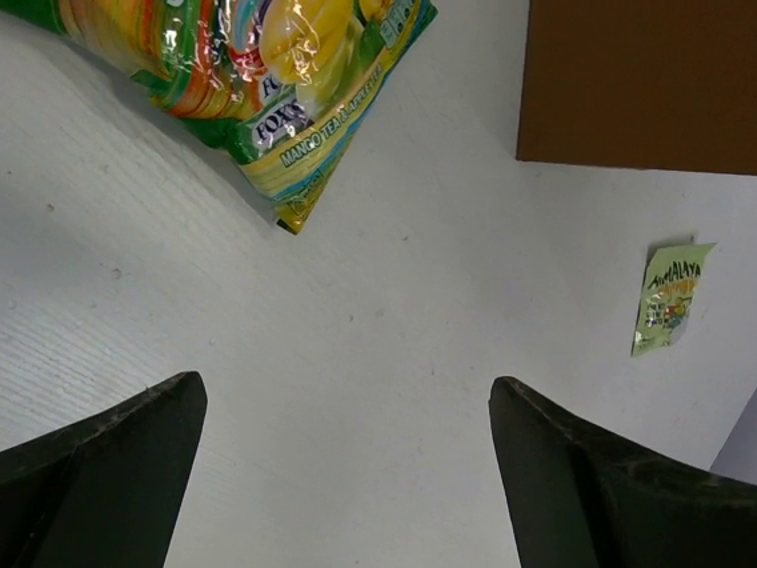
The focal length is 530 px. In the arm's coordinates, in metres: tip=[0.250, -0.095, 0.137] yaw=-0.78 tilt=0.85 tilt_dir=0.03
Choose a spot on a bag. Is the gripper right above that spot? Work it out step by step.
Bag: pixel (273, 80)
Where the gripper would land: (192, 299)
Gap right in the picture ≈ 0.029 m
Gap up in the picture ≈ 0.090 m
Picture right, in the arm's axes = (cos(yaw), sin(yaw)) = (cos(-0.78), sin(-0.78)) = (0.711, -0.703)
Picture up, in the arm's axes = (-sin(yaw), cos(yaw)) = (0.703, 0.711)
Move = gap right · picture right + gap up · picture up = 0.029 · (0.711, -0.703) + 0.090 · (0.703, 0.711) = (0.084, 0.044) m
New position = tip + move = (0.250, -0.095) + (0.084, 0.044) = (0.334, -0.051) m
Length of the move = √(0.084² + 0.044²) = 0.095 m
Lined up (within 0.02 m)? 0.095 ≥ 0.02, so no
